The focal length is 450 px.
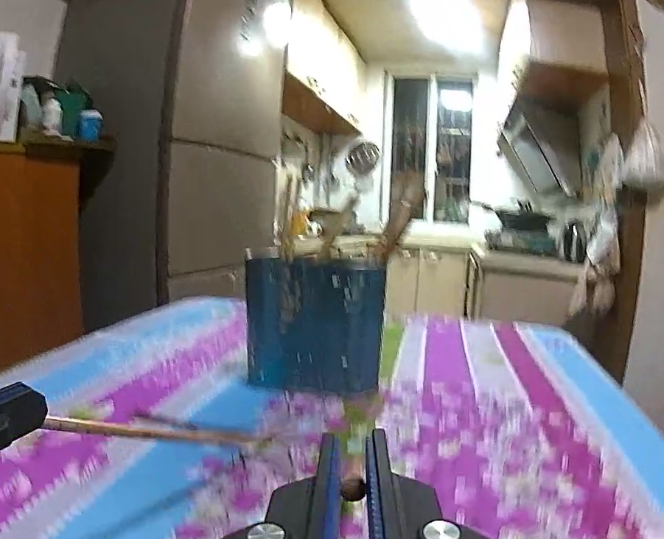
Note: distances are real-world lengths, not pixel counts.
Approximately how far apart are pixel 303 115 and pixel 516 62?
154.2 cm

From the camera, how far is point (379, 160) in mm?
3793

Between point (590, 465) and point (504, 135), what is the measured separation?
303.0 cm

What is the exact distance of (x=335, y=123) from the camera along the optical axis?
3.315 m

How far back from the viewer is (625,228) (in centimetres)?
138.5

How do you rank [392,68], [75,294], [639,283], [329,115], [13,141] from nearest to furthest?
1. [13,141]
2. [75,294]
3. [639,283]
4. [329,115]
5. [392,68]

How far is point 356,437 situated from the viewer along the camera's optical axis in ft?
1.192

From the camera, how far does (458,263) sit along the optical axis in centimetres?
317.8

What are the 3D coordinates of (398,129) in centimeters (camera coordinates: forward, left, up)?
(377.6, -55.6, 122.1)

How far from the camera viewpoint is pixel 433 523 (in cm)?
7.3

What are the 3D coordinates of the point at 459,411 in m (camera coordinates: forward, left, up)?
(0.418, -0.126, -0.139)

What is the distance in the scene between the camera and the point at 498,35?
108.10 inches

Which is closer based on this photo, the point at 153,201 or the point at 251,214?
the point at 153,201

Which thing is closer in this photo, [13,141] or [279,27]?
[13,141]

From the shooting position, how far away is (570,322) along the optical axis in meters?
1.666

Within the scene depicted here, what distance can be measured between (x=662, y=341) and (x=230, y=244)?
1.530 metres

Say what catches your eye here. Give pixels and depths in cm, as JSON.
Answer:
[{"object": "blue slotted utensil holder", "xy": [315, 331], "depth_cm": 44.3}, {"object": "tall fridge", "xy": [190, 147], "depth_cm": 111.1}]

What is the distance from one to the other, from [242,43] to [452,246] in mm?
2312
